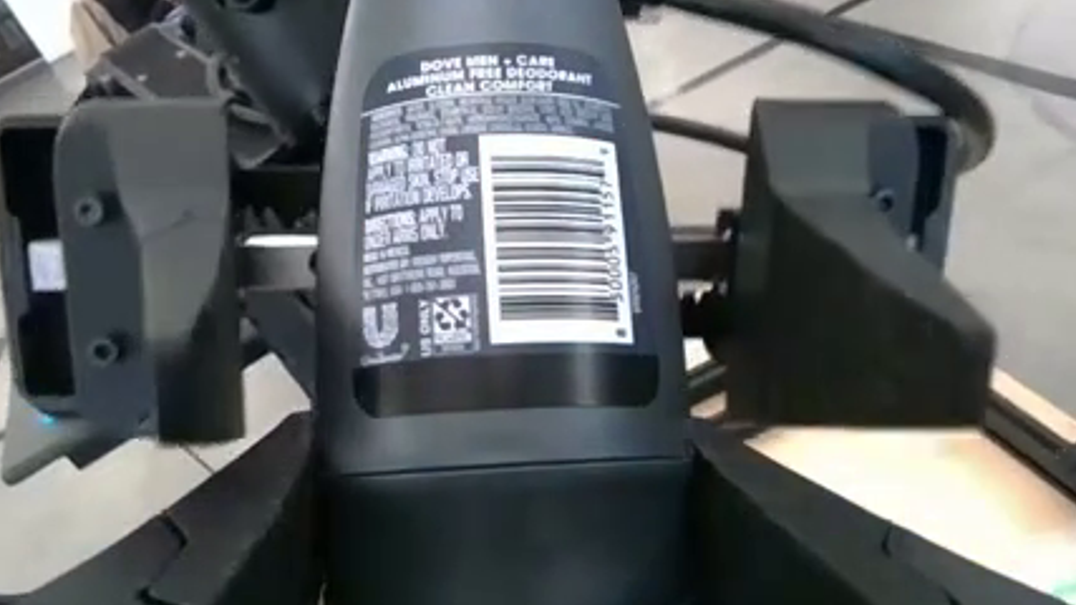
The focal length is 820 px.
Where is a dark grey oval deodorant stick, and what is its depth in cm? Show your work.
Location: (492, 233)
Endpoints: (318, 307), (674, 307)
Size in pixels = 674 - 318 = 356 px
True size ≈ 4.0 cm
Distance = focal length · true size / size in pixels = 820 · 4.0 / 356 = 9.2 cm
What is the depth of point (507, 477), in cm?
7.9
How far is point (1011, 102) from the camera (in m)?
2.104
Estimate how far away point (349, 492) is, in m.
0.084
